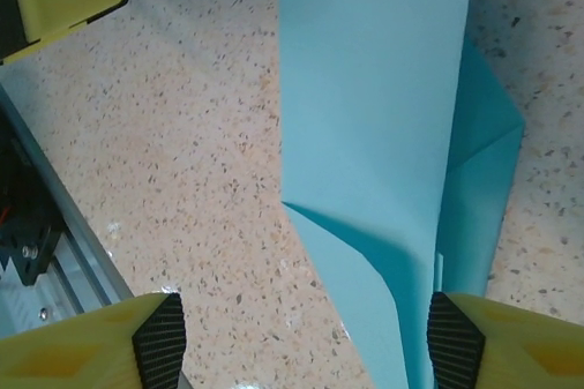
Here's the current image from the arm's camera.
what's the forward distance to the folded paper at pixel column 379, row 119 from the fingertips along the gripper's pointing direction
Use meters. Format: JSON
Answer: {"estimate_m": 0.083}
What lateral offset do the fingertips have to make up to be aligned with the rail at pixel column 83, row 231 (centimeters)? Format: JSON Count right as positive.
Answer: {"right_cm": -16.1}
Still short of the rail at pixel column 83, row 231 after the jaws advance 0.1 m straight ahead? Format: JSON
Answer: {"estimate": true}
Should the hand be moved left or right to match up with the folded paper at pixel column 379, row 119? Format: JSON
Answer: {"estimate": "right"}
